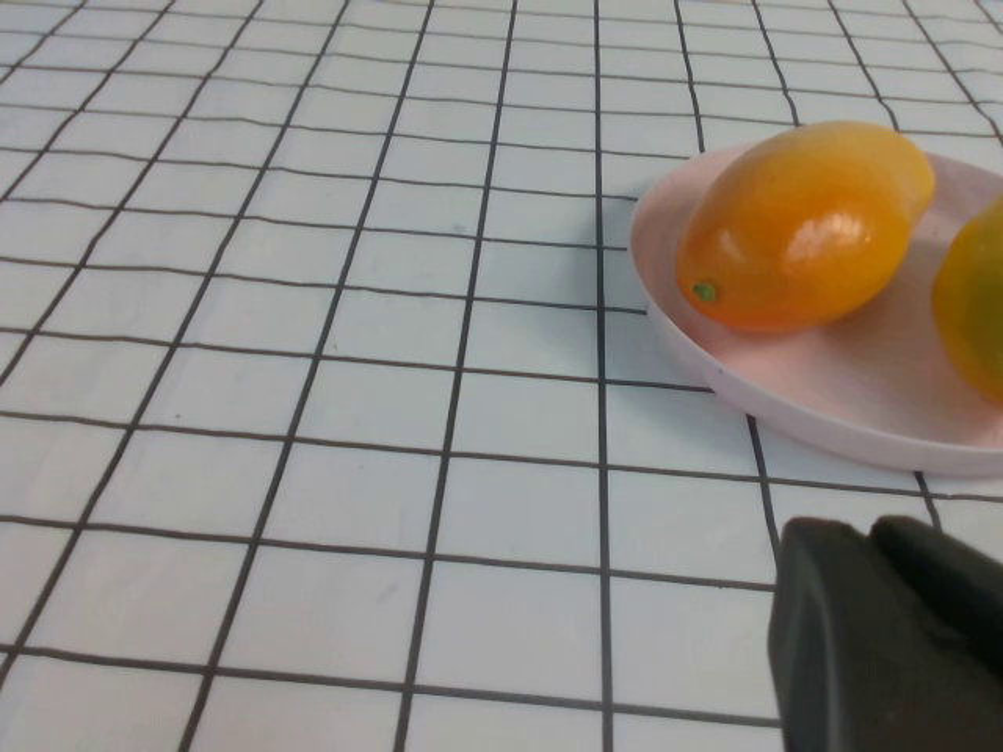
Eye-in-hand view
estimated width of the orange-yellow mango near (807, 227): 2.6 inches
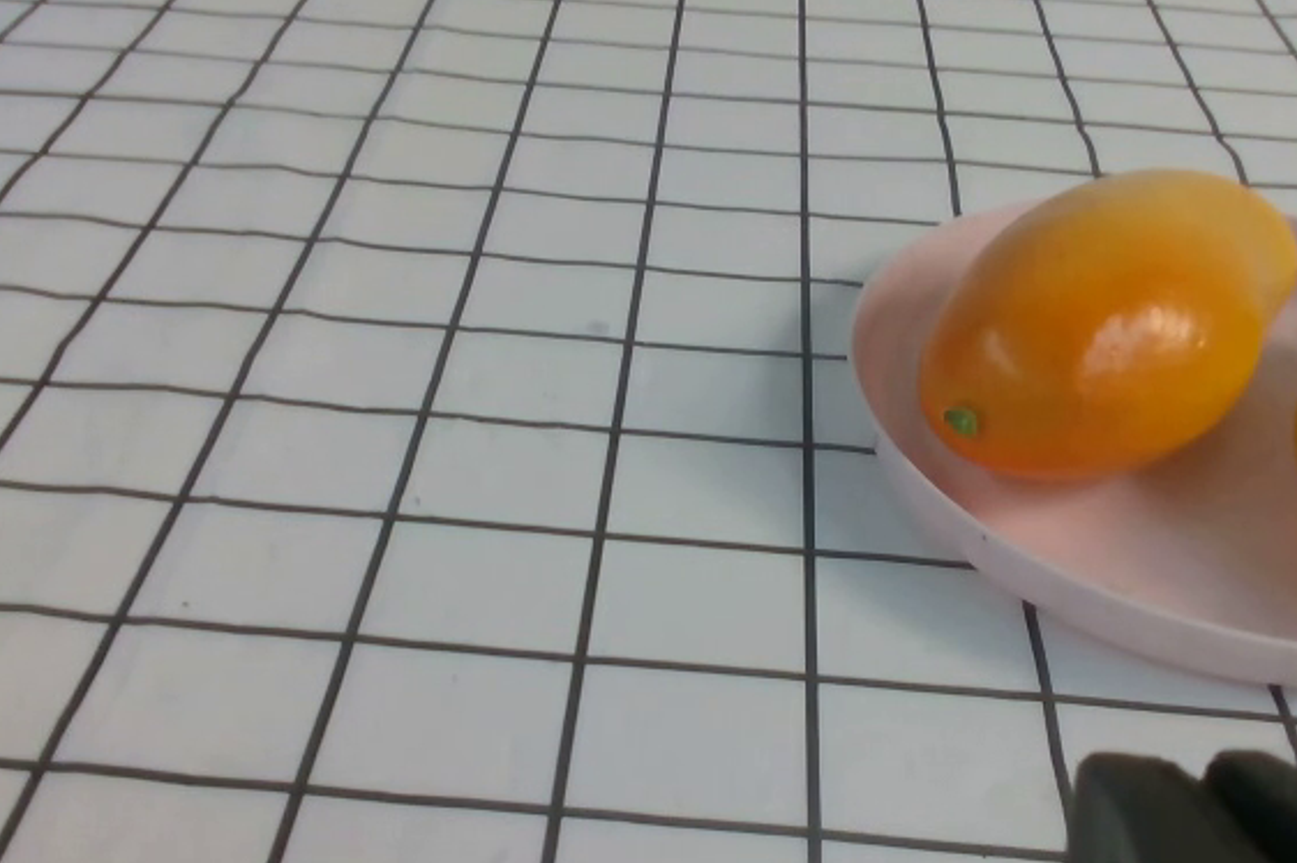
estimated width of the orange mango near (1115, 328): 2.6 inches
